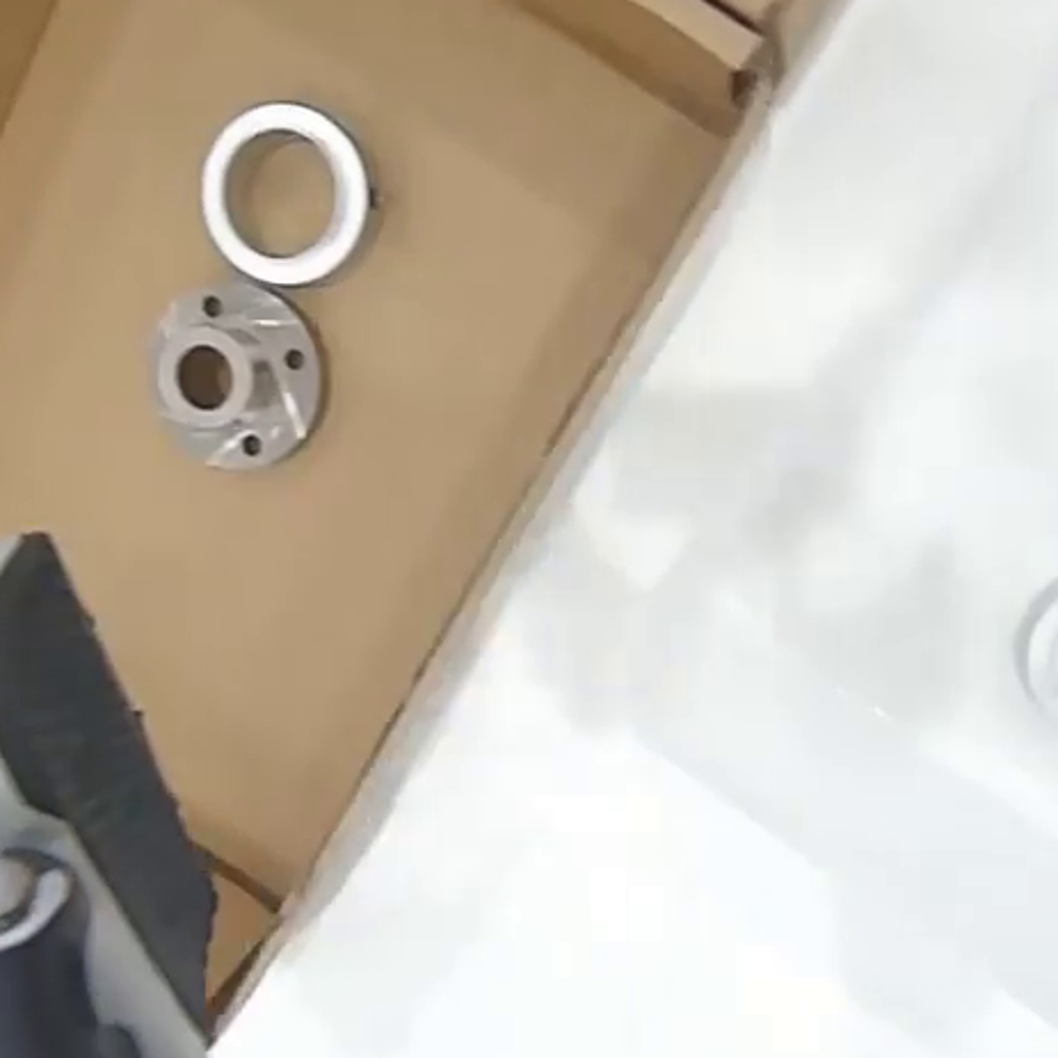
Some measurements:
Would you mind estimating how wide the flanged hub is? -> Approx. 48 millimeters
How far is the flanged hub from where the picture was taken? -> Approx. 310 millimeters
